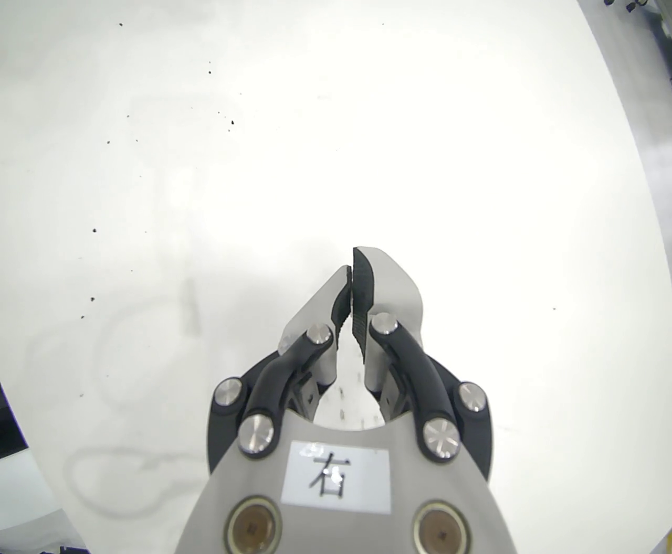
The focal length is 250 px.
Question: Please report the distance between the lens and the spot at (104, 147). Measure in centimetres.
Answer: 14.4

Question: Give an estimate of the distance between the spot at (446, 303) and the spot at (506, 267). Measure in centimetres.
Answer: 6.1

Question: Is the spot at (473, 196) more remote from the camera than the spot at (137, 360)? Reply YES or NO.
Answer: YES

